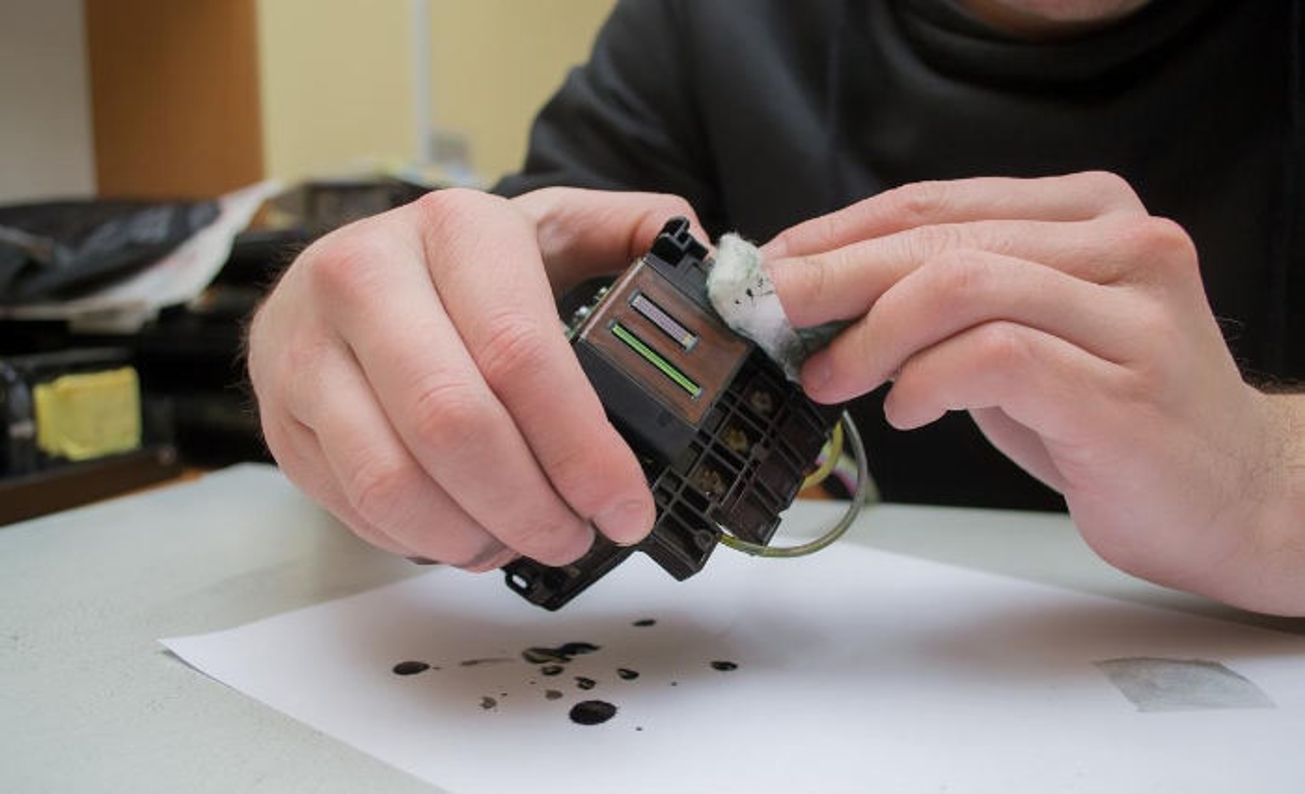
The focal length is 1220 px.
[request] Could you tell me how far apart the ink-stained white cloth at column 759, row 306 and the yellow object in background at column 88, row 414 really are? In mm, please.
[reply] 391 mm
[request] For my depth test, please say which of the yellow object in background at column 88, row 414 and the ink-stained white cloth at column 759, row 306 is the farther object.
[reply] the yellow object in background
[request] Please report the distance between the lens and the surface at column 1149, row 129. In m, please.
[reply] 0.49 m
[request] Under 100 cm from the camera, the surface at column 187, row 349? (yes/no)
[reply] yes
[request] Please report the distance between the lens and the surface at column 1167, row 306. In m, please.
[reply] 0.31 m
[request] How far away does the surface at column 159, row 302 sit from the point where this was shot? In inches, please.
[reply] 26 in
